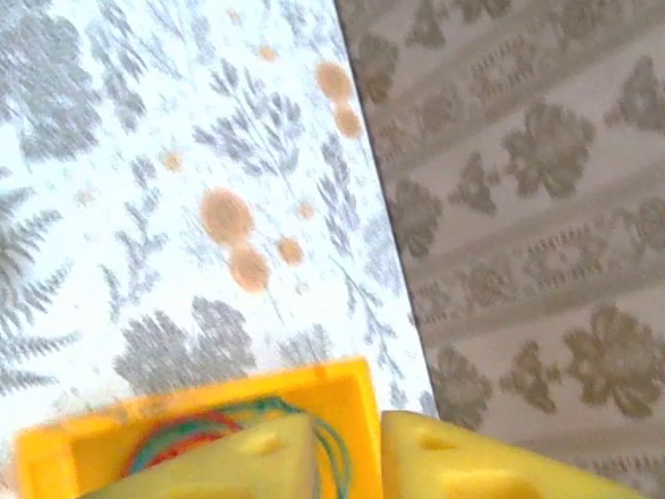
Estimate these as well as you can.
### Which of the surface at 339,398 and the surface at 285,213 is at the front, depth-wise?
The surface at 339,398

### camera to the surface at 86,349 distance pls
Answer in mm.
355 mm

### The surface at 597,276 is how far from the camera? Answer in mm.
386 mm

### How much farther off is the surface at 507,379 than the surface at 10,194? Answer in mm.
89 mm

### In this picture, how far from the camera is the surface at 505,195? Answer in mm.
439 mm

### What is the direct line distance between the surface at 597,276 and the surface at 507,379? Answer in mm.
104 mm

